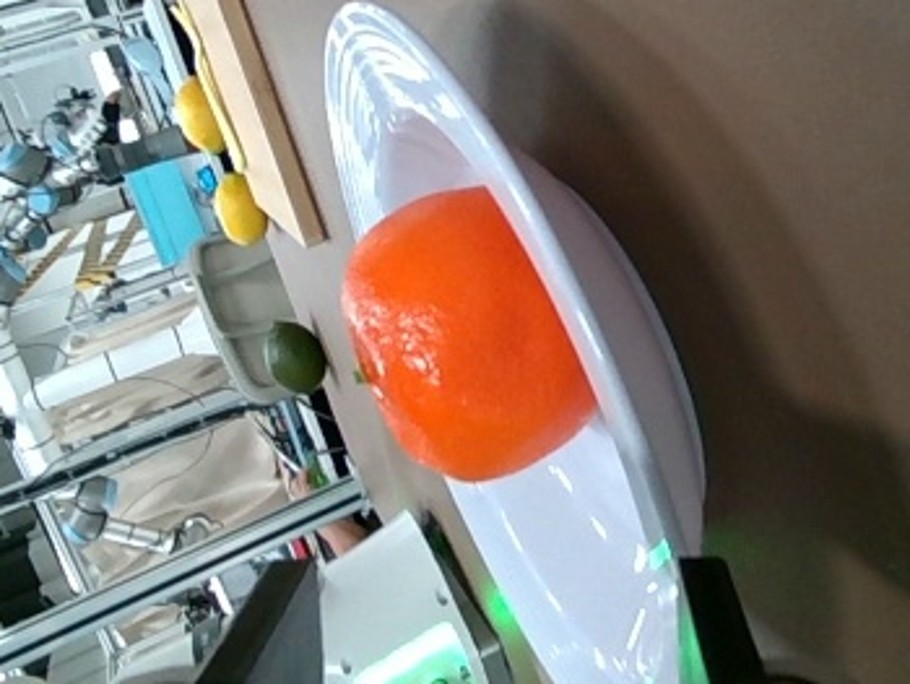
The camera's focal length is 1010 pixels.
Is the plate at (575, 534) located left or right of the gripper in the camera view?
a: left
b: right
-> b
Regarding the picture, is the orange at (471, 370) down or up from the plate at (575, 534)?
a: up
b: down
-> a
